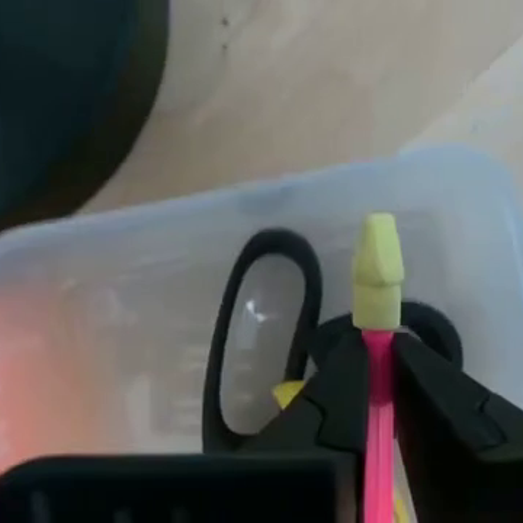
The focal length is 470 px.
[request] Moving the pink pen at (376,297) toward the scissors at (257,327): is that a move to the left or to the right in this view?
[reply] left
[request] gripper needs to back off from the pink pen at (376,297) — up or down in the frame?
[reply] down
